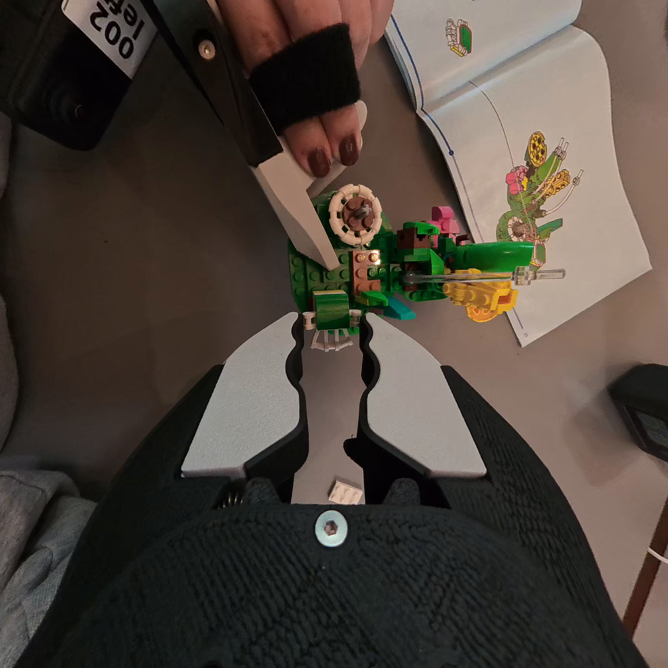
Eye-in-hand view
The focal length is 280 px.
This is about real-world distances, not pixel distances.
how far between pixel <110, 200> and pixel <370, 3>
18cm.
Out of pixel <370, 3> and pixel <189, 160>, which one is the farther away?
Pixel <189, 160>.
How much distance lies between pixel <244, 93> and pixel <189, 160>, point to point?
10cm.
